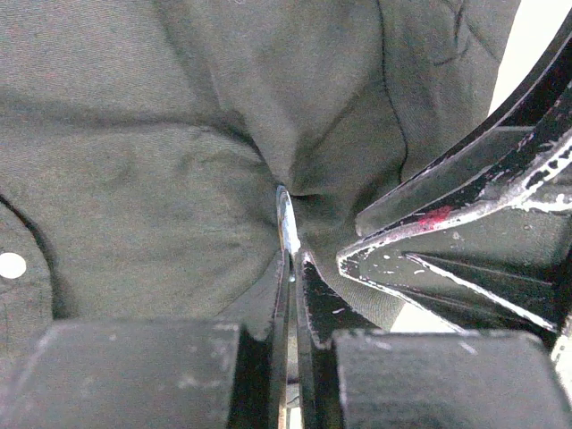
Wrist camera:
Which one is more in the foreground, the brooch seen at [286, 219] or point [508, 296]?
point [508, 296]
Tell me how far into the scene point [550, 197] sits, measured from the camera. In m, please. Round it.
0.08 metres
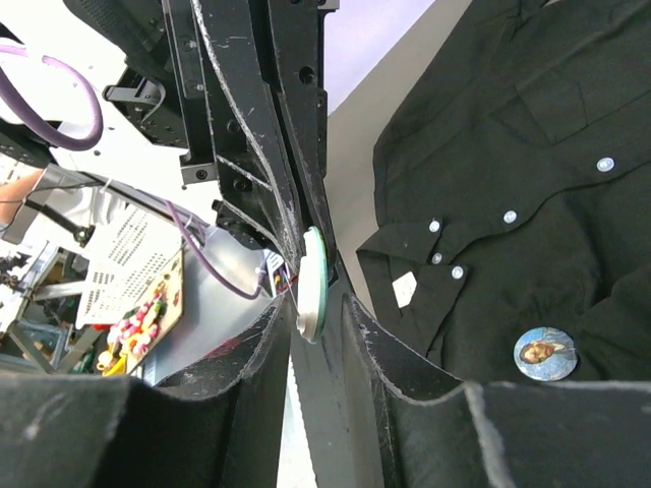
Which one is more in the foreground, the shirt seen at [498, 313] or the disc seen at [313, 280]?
the disc
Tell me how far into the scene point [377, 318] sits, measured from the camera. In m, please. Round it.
0.43 metres
